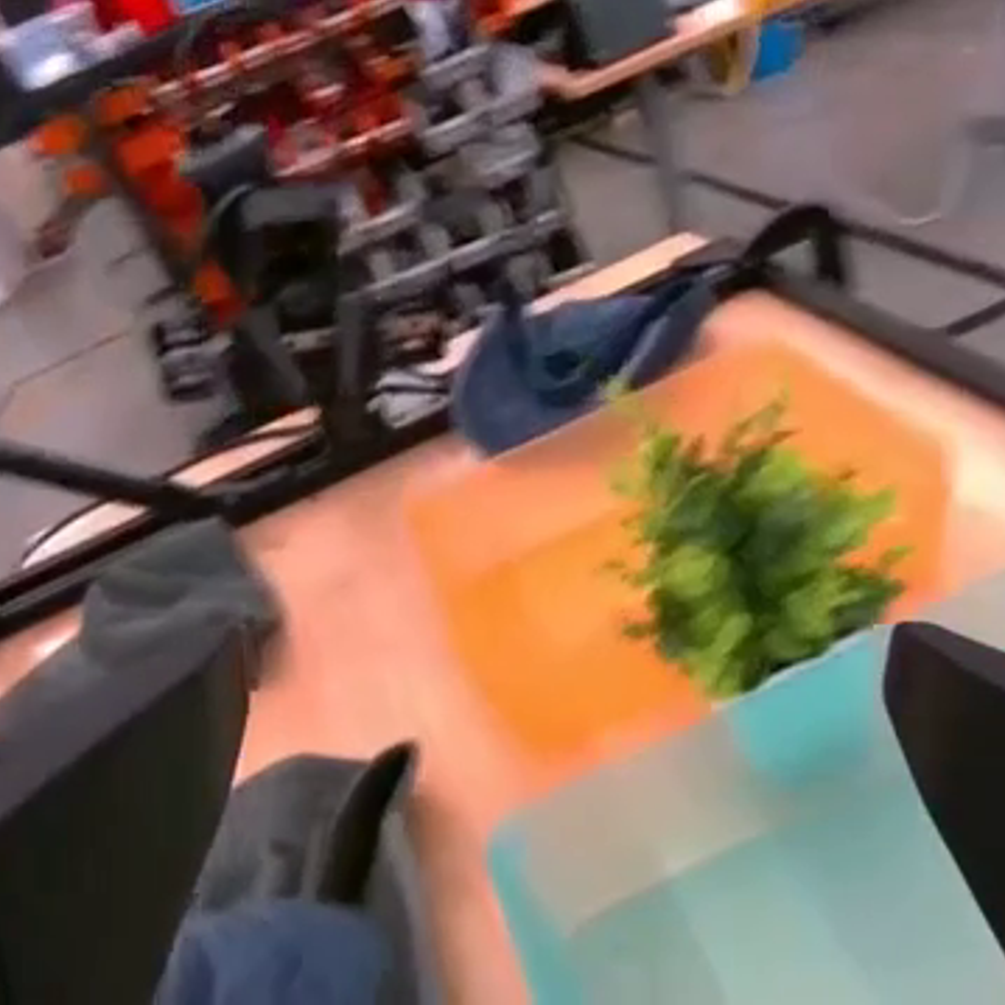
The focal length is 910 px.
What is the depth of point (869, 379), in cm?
59.8
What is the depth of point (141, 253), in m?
2.75
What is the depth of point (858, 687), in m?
0.35
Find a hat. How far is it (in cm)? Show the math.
Location: (541, 365)
Edge pixels: (451, 404), (700, 283)
Span in the image = sqrt((700 - 451)^2 + (404 - 283)^2) = 277 px
True span ≈ 21.3 cm
Distance = focal length * true span / span in the image = 910 * 21.3 / 277 = 70.0 cm
